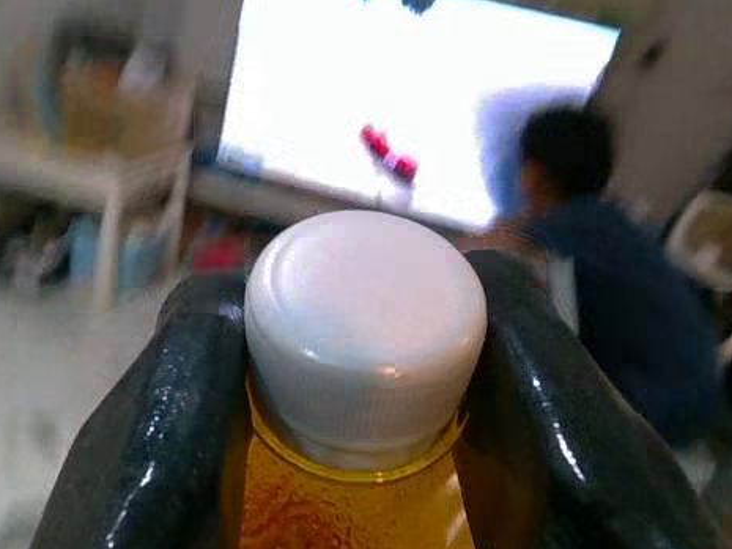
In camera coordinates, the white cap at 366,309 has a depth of 7 cm.
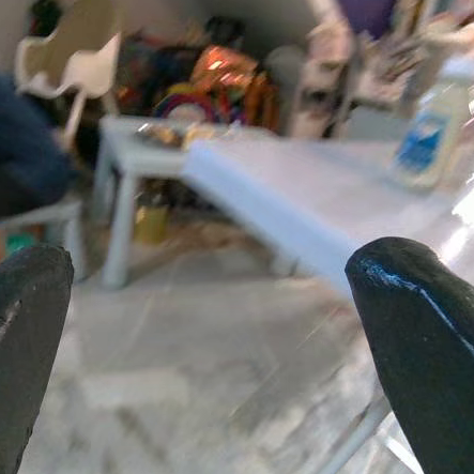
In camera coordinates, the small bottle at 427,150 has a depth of 47 cm.
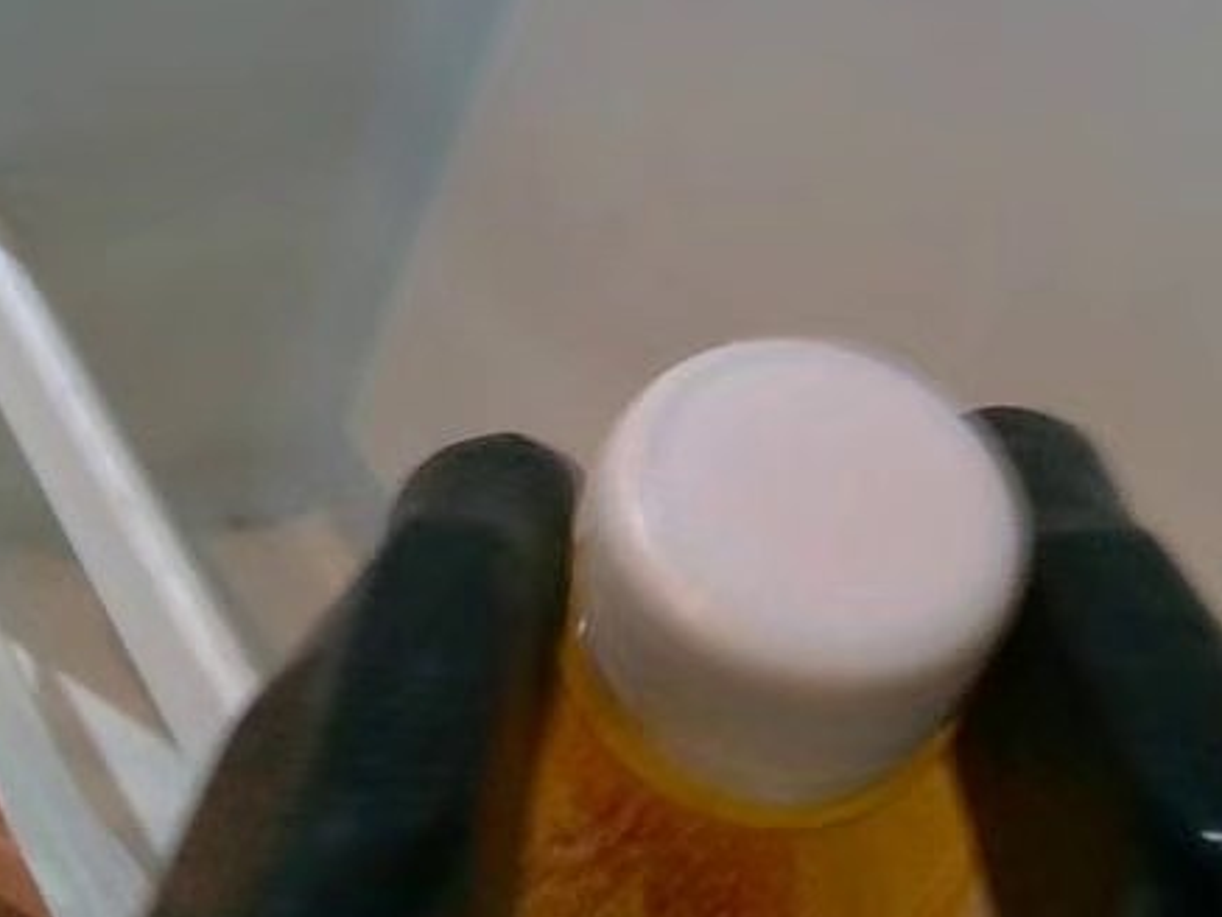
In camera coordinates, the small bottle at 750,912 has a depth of 9 cm.
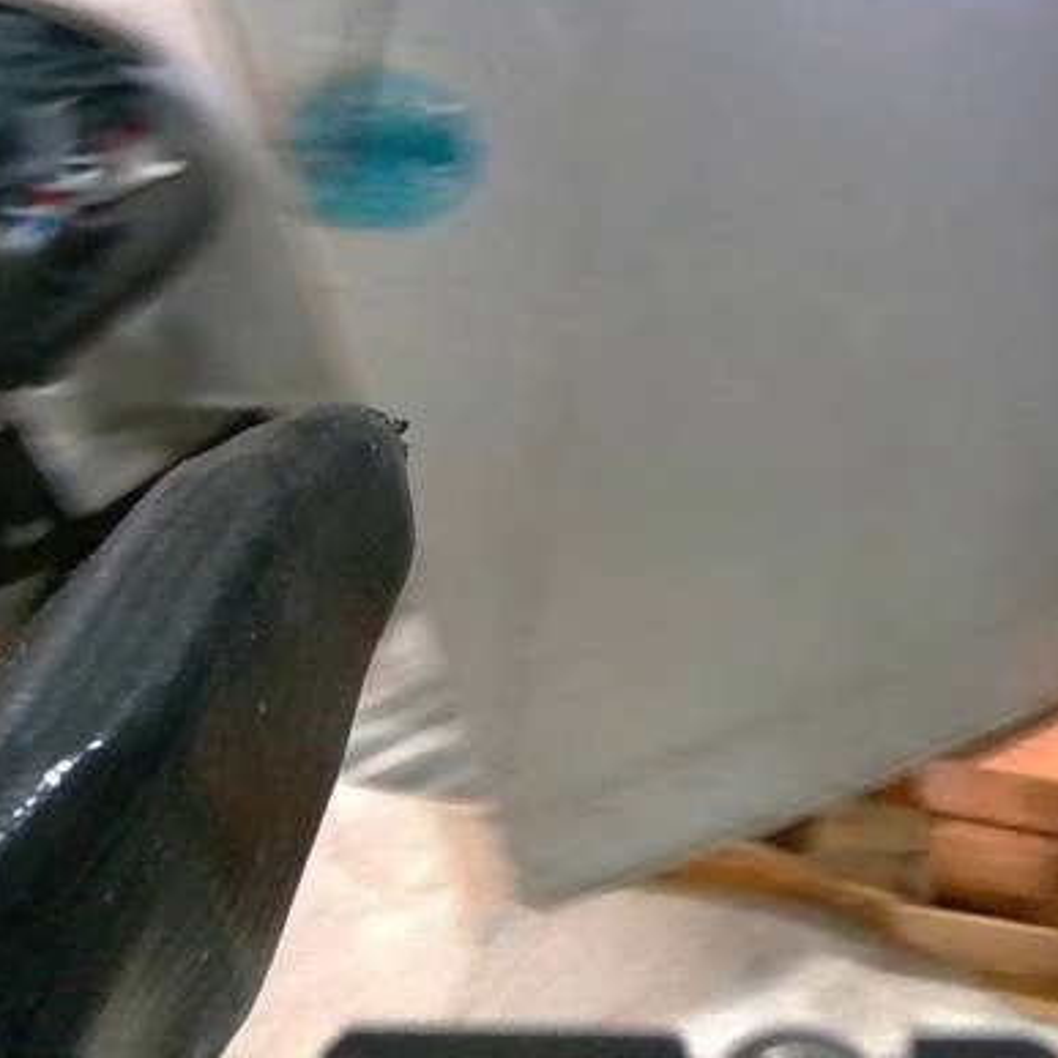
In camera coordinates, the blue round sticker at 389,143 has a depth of 44 cm.
